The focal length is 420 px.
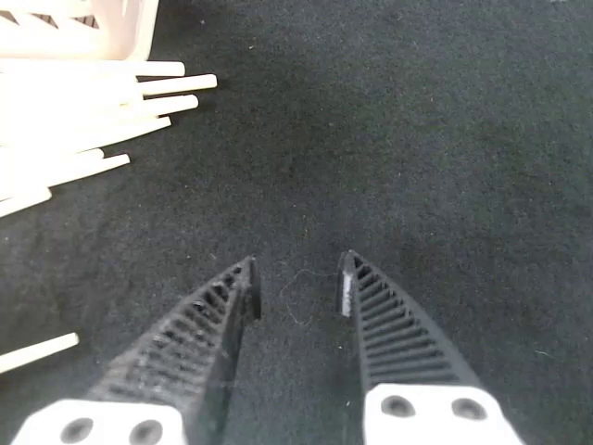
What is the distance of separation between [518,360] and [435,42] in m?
0.156

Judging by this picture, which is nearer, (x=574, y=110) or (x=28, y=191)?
(x=28, y=191)

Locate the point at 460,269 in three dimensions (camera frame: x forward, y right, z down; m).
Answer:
(0.183, 0.073, 0.023)

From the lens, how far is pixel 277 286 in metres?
0.177

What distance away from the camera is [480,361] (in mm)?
172

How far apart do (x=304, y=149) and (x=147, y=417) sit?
0.462 feet

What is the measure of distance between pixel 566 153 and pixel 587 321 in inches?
3.08

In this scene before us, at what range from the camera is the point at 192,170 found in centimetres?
19.0

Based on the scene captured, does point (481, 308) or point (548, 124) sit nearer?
point (481, 308)

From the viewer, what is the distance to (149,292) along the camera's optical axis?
0.173m

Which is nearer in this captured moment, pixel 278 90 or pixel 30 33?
pixel 30 33

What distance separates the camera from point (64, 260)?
17.5 centimetres

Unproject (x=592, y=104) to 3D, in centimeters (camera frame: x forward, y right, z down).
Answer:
(21.0, 15.0, -5.6)

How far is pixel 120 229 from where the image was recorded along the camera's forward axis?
0.180 meters

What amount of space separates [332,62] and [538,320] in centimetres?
15.1

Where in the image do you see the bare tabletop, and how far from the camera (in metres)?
[446,140], 0.201 metres

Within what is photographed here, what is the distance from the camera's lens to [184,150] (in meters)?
0.193

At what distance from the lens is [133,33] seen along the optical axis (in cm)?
19.5
